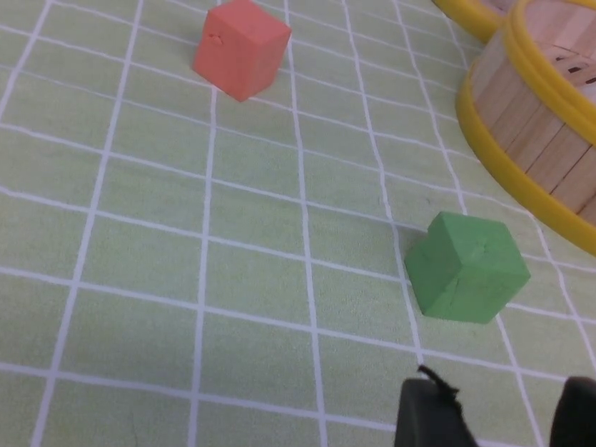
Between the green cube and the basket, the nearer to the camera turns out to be the green cube.
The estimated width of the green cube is 56 mm.
